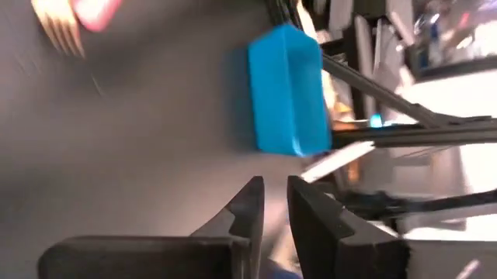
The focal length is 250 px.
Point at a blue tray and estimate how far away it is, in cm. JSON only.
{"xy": [285, 58], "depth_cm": 32.8}
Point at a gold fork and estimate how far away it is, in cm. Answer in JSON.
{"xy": [54, 11], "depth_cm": 18.1}
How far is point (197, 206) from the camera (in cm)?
28.1
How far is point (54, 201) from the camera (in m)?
0.178
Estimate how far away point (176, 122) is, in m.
0.263
